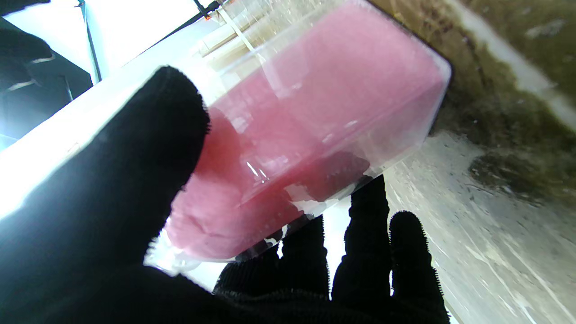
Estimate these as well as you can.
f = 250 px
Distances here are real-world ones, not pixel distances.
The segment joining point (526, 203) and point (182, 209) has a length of 0.12 m.
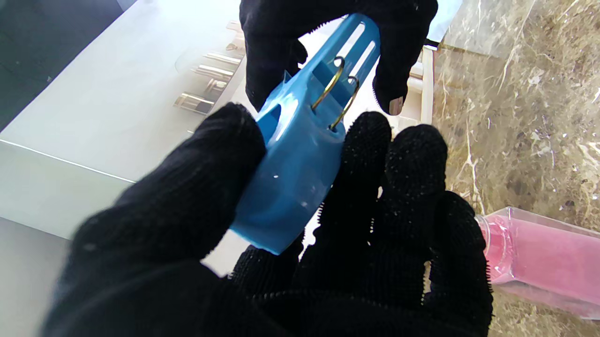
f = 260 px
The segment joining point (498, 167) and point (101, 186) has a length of 0.89 m.
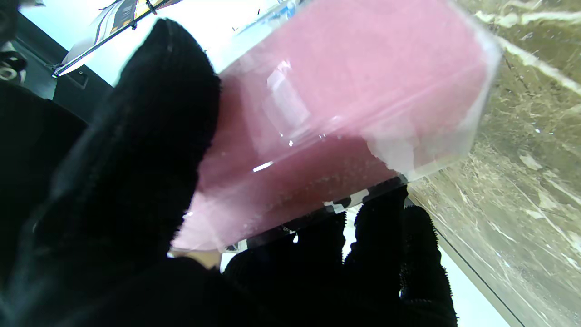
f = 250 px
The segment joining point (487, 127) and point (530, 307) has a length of 0.27 m.
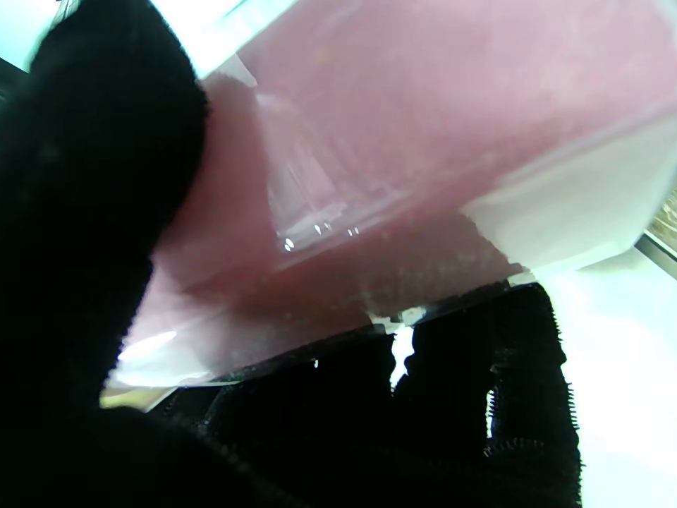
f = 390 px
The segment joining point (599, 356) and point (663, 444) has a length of 0.11 m.
